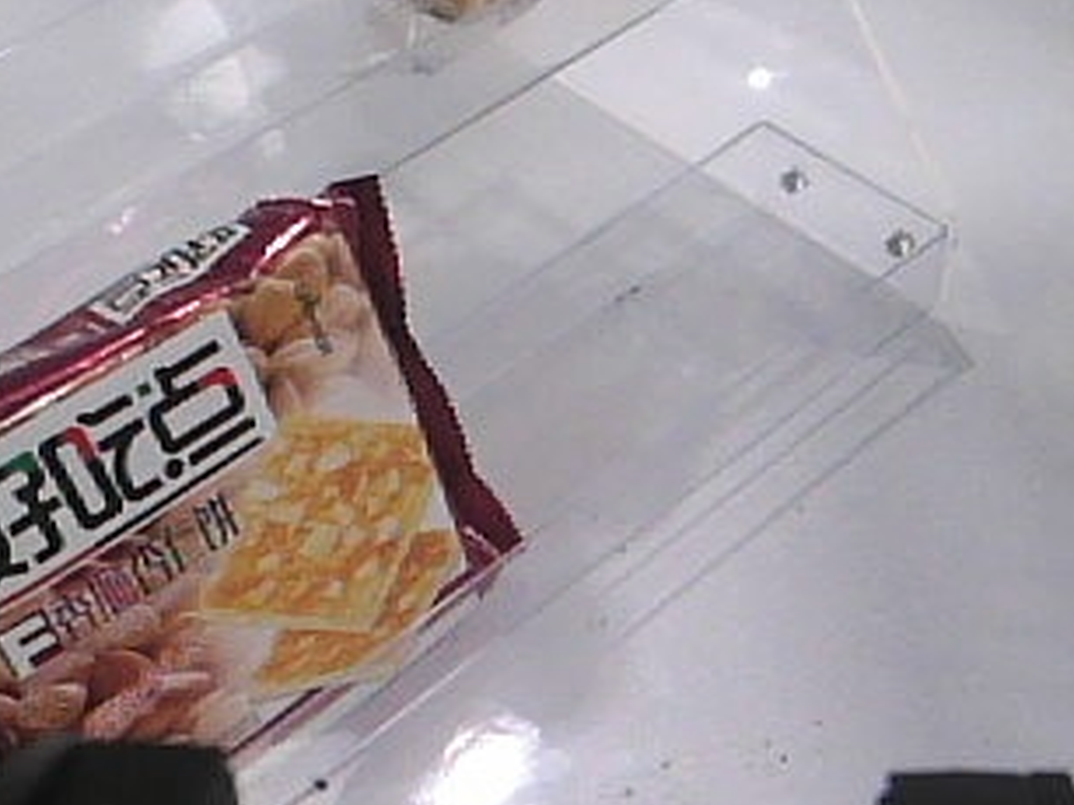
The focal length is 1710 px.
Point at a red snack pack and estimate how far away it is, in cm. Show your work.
Position in the image: (194, 516)
Edge pixels: (65, 317), (298, 716)
Size in pixels = sqrt((298 - 65)**2 + (716 - 317)**2) = 462 px
Physical size ~ 11.3 cm
Depth = focal length * physical size / size in pixels = 1710 * 11.3 / 462 = 41.8 cm
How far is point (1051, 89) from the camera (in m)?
0.612
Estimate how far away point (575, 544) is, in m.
0.487
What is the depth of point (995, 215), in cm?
57.1
